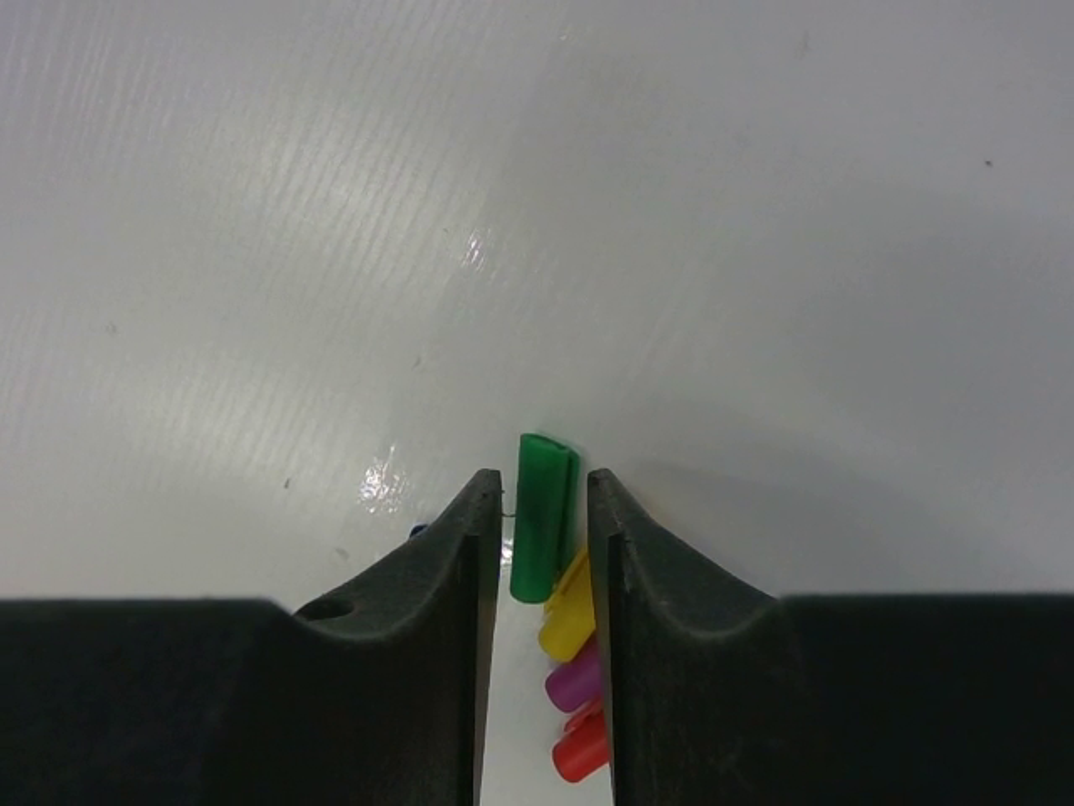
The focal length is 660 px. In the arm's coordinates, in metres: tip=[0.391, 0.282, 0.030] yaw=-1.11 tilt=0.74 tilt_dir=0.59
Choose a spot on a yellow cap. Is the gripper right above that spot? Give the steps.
Yellow cap: pixel (568, 628)
Going straight down, the gripper lands at: (547, 472)
Gap right in the image ~ 0.005 m
Gap up in the image ~ -0.040 m
Image right, in the arm's axes = (cos(yaw), sin(yaw)) = (cos(-1.11), sin(-1.11)) = (0.445, -0.896)
Image up, in the arm's axes = (-sin(yaw), cos(yaw)) = (0.896, 0.445)
Move = gap right * image right + gap up * image up = 0.005 * (0.445, -0.896) + (-0.040) * (0.896, 0.445) = (-0.034, -0.022) m
Goal = tip + move = (0.391, 0.282) + (-0.034, -0.022) = (0.357, 0.260) m
Length of the move = sqrt((-0.034)**2 + (-0.022)**2) = 0.040 m
Lined up (within 0.02 m)? 0.040 >= 0.02, so no
